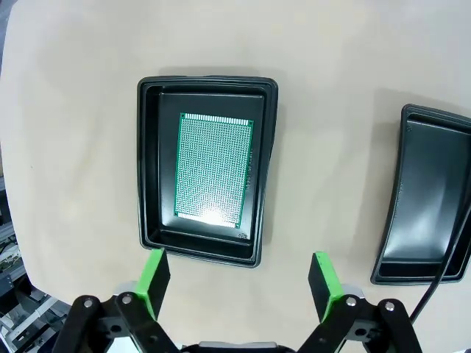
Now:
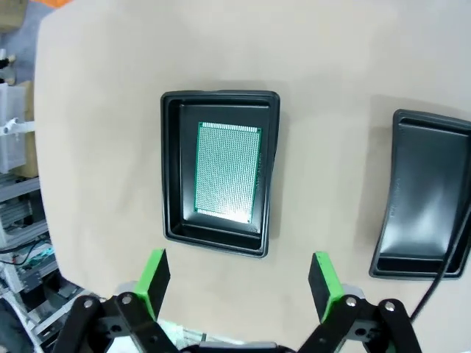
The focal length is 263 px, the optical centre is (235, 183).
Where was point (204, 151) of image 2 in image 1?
[187, 147]
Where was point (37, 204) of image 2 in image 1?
[5, 205]
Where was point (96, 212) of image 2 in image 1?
[63, 215]
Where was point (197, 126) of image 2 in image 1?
[179, 117]
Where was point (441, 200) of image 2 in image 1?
[443, 201]
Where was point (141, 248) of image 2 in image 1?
[114, 257]
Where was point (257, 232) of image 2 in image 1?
[247, 238]
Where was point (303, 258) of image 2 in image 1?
[299, 265]
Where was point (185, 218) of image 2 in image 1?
[164, 223]
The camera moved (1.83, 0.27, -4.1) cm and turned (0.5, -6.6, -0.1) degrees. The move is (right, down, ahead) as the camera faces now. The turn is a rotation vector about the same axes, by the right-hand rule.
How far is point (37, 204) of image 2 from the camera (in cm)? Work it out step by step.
Match in image 1: (5, 205)
Lens distortion: too large to triangulate
Estimated depth ≈ 133.2 cm
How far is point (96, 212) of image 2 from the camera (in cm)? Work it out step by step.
Match in image 1: (63, 215)
Lens distortion: too large to triangulate
Estimated depth ≈ 41.6 cm
